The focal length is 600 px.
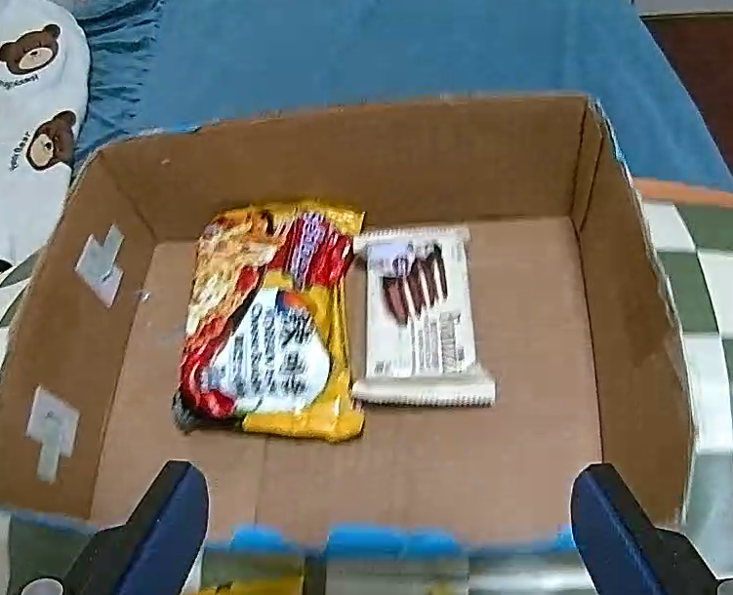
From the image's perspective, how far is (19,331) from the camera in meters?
0.304

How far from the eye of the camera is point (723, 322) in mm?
337

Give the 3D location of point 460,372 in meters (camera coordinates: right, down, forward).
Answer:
(0.051, 0.040, 0.324)

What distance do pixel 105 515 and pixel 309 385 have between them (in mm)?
157

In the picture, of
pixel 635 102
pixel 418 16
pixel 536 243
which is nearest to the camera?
pixel 536 243

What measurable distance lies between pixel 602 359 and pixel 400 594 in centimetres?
17.2

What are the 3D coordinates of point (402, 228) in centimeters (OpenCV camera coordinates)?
(2.5, -4.8, 42.0)

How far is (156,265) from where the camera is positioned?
438 millimetres

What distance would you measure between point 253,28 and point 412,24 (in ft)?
1.192

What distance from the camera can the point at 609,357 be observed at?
0.313 metres

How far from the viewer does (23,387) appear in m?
0.300

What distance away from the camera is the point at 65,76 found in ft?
3.943

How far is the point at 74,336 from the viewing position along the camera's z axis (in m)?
0.349

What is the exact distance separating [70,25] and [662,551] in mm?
1603

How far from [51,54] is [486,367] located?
1.319m

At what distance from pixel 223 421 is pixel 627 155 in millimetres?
698

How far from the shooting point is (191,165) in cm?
38.6

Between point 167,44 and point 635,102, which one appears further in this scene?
point 167,44

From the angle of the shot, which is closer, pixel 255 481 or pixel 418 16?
pixel 255 481

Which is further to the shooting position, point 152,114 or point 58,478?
point 152,114

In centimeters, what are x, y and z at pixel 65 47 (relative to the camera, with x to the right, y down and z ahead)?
(-71.9, -59.6, 122.4)

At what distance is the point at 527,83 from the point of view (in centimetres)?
92.7

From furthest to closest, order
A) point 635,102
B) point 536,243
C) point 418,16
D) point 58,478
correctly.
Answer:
point 418,16 → point 635,102 → point 536,243 → point 58,478
